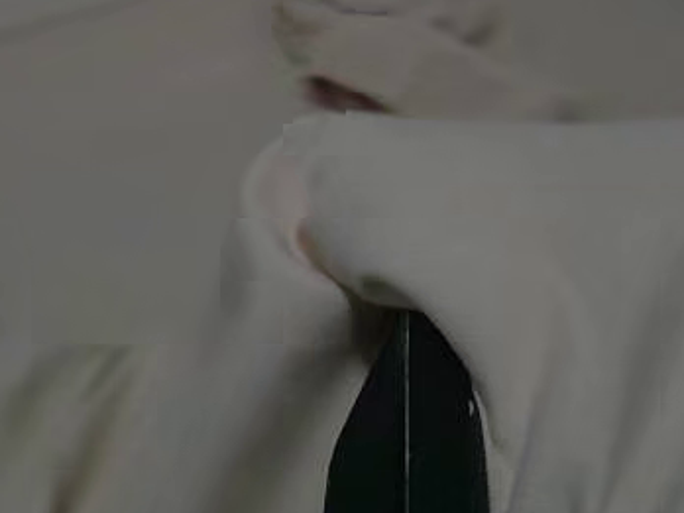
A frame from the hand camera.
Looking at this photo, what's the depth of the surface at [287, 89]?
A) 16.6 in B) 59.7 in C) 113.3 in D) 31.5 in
D) 31.5 in
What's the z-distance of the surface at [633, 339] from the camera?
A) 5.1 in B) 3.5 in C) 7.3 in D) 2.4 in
B) 3.5 in
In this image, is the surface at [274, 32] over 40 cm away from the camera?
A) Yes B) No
A) Yes
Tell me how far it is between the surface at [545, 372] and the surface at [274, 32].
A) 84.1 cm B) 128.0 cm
A) 84.1 cm
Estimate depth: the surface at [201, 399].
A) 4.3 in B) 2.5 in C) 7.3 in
A) 4.3 in
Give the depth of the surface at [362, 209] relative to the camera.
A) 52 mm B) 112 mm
B) 112 mm
